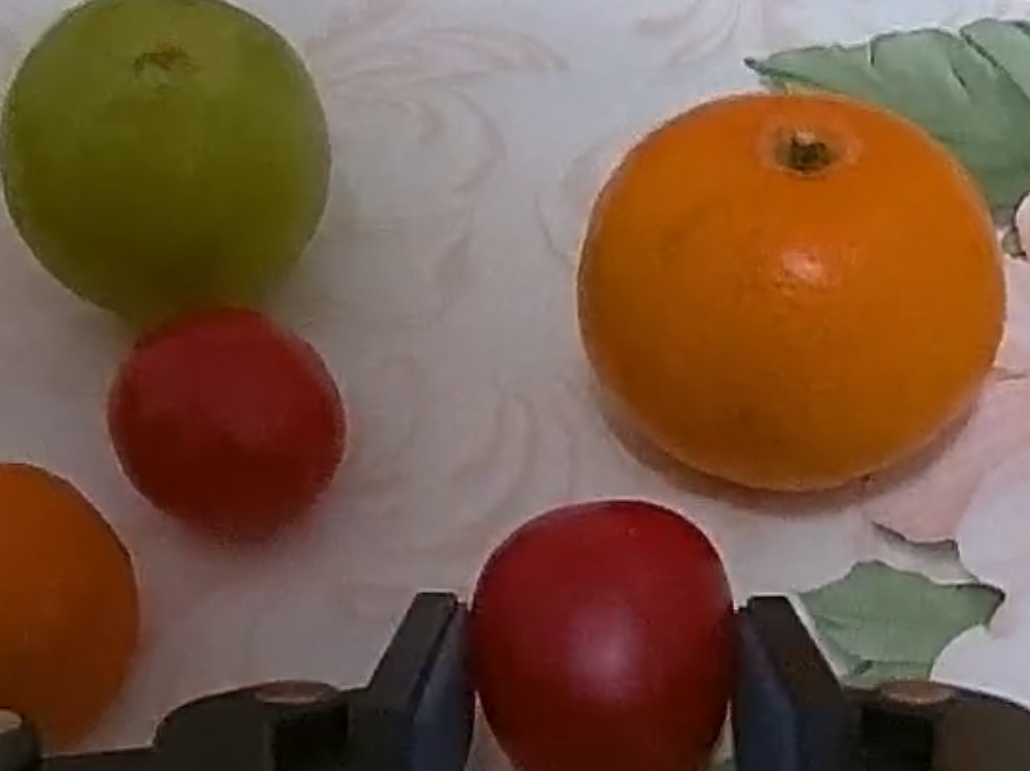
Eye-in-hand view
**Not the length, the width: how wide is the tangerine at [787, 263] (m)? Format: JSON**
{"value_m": 0.056}

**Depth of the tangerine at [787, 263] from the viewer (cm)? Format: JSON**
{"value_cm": 17.3}

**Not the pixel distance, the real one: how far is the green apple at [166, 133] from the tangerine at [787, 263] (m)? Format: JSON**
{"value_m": 0.089}

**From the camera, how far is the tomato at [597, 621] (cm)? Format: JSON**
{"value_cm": 13.0}

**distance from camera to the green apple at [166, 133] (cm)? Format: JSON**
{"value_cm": 19.5}

